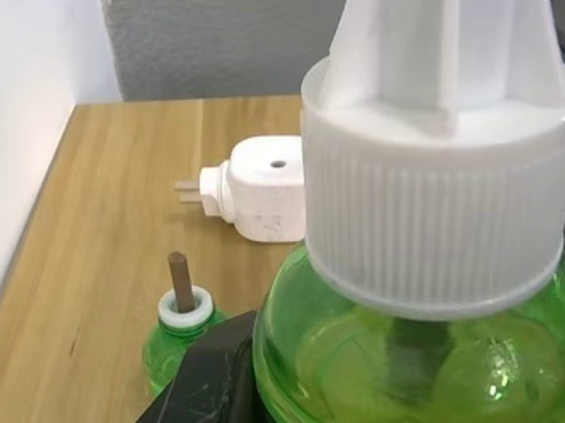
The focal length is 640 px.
Q: How far does the brown wick lie from the point of view of this shot? Answer 'unknown' if you can't see it.
A: about 9.7in
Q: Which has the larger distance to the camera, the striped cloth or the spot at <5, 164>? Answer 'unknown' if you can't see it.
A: unknown
